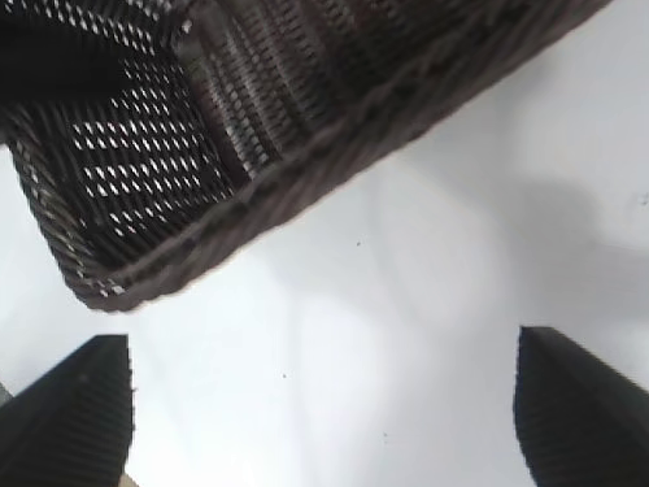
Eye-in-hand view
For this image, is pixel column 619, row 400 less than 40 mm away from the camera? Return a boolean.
False

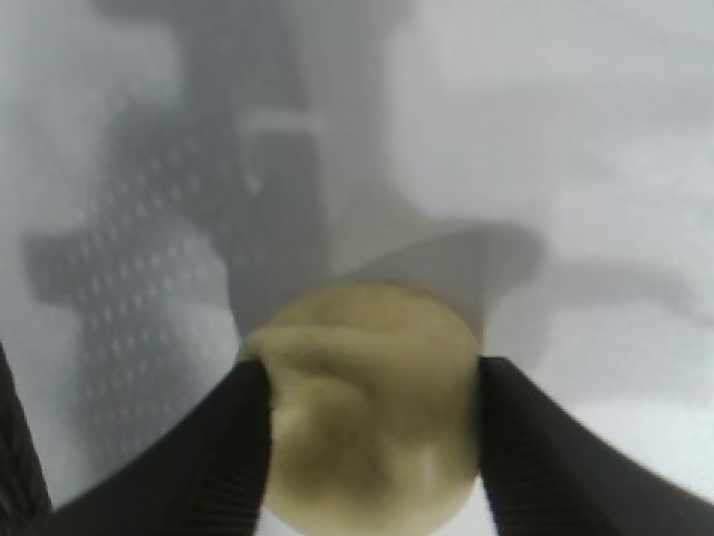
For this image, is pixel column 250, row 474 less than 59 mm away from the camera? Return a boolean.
False

